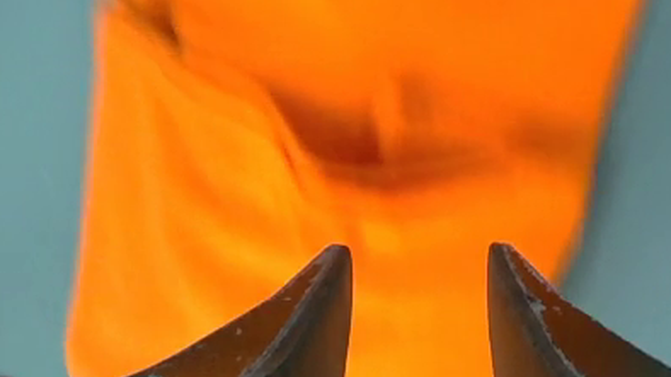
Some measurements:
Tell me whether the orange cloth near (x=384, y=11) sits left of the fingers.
Yep
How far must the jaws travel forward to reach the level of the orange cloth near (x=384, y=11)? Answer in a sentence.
The forward offset of the orange cloth near (x=384, y=11) from the gripper's fingertips along the gripper's axis is 11.9 cm.
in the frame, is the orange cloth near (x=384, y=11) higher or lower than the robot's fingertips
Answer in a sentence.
In the frame, the orange cloth near (x=384, y=11) appears higher than the robot's fingertips.
